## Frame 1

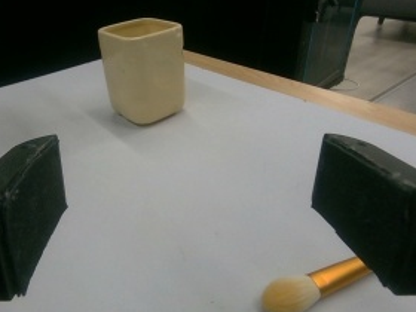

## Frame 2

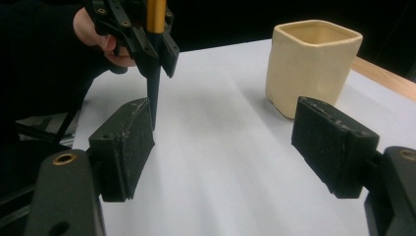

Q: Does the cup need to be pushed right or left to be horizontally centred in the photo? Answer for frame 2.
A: left
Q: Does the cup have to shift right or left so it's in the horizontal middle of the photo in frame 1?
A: right
